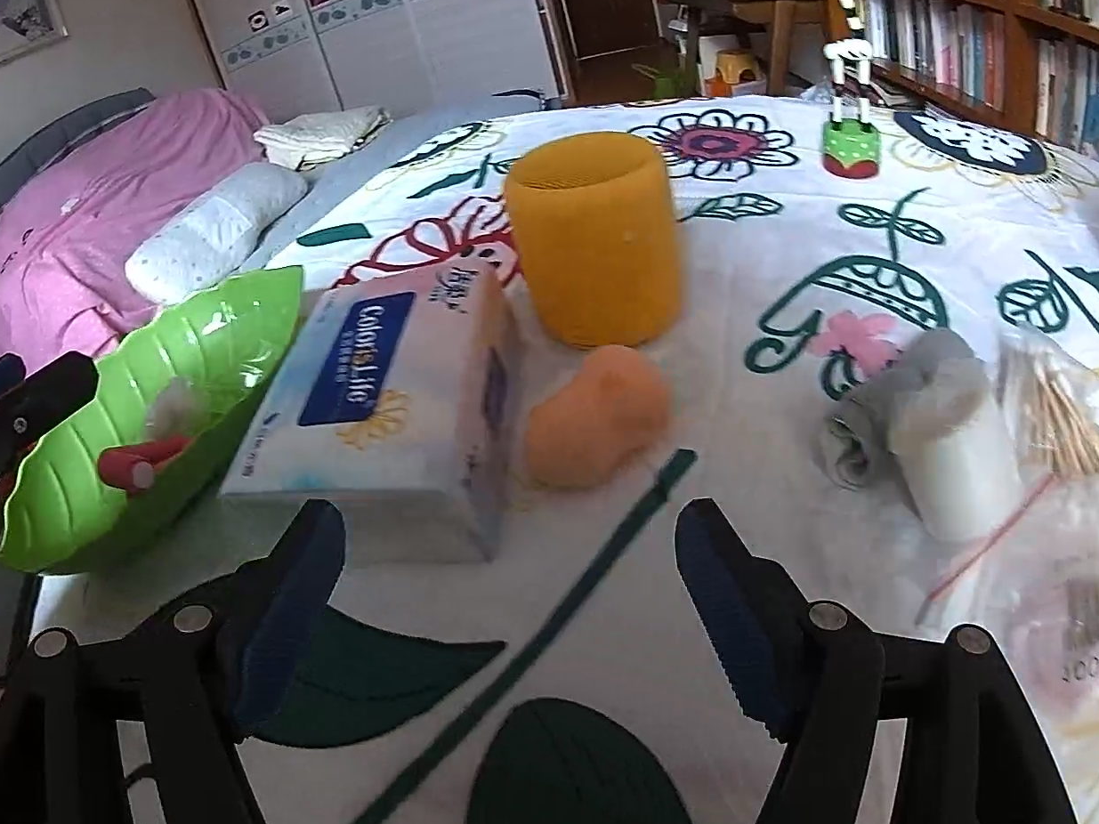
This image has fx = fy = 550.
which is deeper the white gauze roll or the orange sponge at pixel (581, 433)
The orange sponge is further away.
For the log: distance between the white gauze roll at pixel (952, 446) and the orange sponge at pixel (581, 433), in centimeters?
Best guess: 11.7 cm.
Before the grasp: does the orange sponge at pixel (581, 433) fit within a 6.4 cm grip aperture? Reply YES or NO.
YES.
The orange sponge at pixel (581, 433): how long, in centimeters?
That's around 5.7 cm.
